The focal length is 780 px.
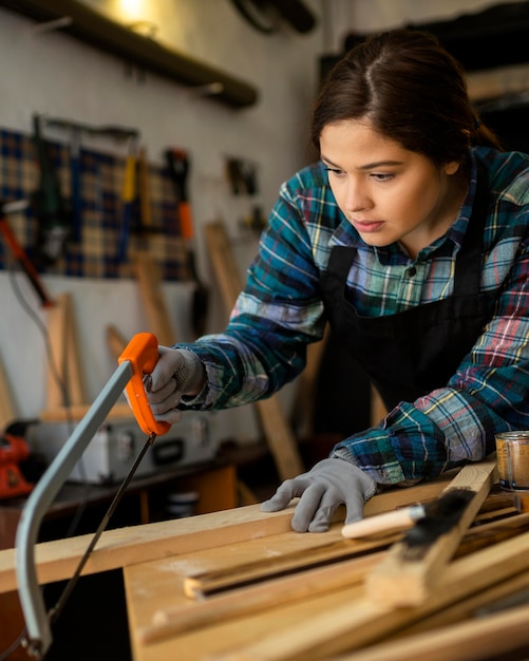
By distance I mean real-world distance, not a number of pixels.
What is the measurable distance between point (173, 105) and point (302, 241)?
2.11 m

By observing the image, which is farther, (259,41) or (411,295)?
(259,41)

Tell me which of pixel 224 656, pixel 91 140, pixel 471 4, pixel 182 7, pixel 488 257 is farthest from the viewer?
pixel 471 4

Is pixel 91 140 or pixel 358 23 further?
pixel 358 23

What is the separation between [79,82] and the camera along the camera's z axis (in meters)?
3.06

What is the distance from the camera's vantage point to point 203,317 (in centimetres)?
359

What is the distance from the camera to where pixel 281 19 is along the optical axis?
4465 mm

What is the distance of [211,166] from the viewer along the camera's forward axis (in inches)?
152

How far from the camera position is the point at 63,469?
34.7 inches

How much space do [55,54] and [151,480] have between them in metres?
1.63

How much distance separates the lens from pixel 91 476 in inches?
97.3

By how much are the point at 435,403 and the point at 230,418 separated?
8.41ft

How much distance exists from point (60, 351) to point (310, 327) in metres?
1.41

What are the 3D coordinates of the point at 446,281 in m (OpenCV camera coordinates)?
(0.37, -0.10, 1.60)

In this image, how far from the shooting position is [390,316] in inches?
64.7

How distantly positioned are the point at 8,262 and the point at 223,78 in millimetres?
1511

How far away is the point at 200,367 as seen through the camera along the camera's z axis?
1417 mm

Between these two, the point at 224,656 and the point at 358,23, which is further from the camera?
the point at 358,23

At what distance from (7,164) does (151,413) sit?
1.83m

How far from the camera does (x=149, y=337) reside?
3.89 feet

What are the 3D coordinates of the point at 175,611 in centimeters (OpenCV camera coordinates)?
(-9, 27, 76)

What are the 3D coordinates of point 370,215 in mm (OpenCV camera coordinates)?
(184, -200, 1364)

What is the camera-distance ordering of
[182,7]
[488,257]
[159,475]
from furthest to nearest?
[182,7]
[159,475]
[488,257]
